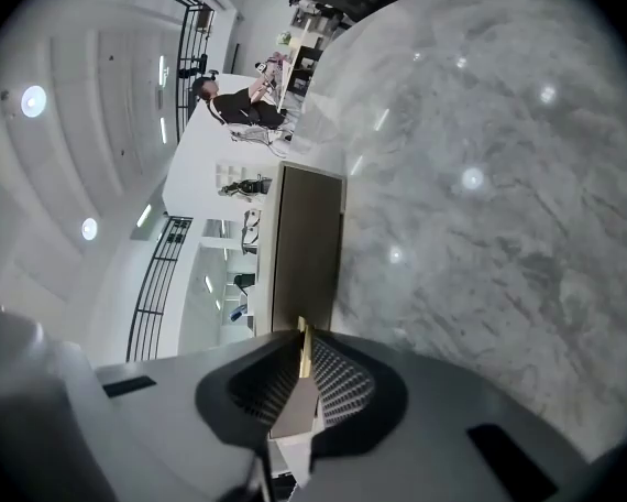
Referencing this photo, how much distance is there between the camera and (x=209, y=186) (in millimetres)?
3650

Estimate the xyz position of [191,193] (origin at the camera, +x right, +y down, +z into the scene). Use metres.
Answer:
(-3.230, -1.543, 3.683)

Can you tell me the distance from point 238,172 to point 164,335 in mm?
4048

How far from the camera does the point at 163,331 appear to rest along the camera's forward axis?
2.59m

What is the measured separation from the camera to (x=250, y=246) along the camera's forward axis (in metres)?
3.97

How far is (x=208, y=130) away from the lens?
2667mm

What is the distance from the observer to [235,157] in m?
3.27

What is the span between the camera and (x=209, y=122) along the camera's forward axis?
255.8 centimetres

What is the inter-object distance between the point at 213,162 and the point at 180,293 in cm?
315.9

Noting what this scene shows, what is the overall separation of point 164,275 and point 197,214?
6.514ft

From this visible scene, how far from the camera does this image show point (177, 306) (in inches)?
118.46

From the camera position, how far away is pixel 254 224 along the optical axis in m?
4.25

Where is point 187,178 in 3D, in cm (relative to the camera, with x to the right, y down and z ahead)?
(-314.6, -181.1, 335.0)

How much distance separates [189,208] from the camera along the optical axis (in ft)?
13.27

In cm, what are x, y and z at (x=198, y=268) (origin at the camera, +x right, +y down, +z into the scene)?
(-335.1, 50.3, 424.3)
